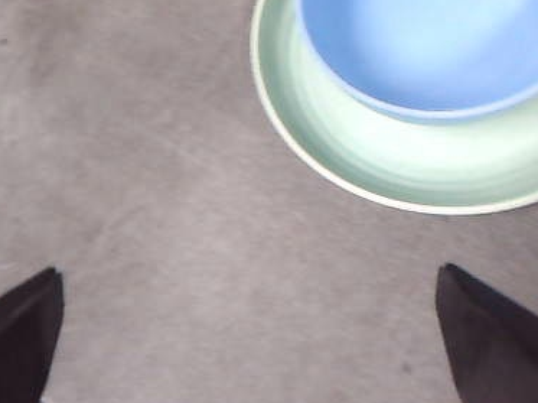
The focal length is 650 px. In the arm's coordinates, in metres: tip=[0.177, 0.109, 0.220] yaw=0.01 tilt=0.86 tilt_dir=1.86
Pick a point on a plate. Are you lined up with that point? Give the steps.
Plate: pixel (515, 158)
Where the gripper would land if lowered straight down: (378, 379)
Error right in the image ≈ 0.074 m
Error up in the image ≈ 0.098 m
Image right, in the arm's axes = (cos(yaw), sin(yaw)) = (cos(0.01), sin(0.01)) = (1.000, 0.010)
Image up, in the arm's axes = (-sin(yaw), cos(yaw)) = (-0.010, 1.000)
Move = error right × image right + error up × image up = 0.074 × (1.000, 0.010) + 0.098 × (-0.010, 1.000) = (0.073, 0.099) m
New position = tip + move = (0.177, 0.109) + (0.073, 0.099) = (0.250, 0.208) m
Length of the move = √(0.073² + 0.099²) = 0.123 m
Lined up (within 0.02 m)? 0.123 ≥ 0.02, so no
